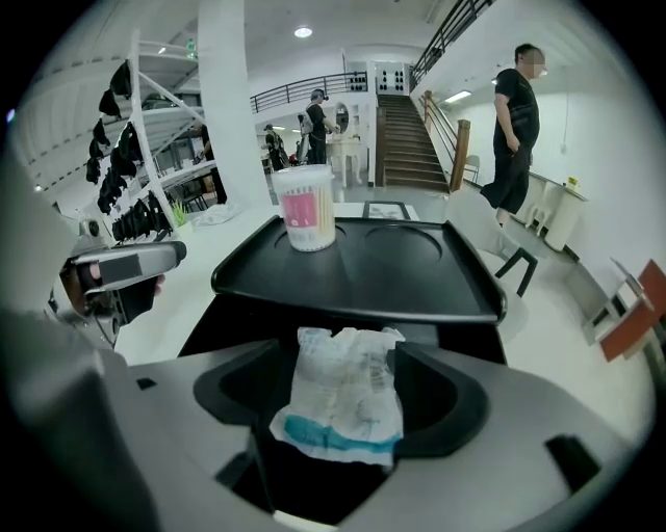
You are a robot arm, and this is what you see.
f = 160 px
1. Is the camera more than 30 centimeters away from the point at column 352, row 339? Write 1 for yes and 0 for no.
0
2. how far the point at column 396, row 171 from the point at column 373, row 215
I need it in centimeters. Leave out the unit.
295.4
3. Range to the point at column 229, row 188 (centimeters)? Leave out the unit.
94.5
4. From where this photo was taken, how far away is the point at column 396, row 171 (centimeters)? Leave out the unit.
257.6
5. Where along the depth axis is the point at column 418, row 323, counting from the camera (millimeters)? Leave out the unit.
95
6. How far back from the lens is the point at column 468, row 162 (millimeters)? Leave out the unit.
2653
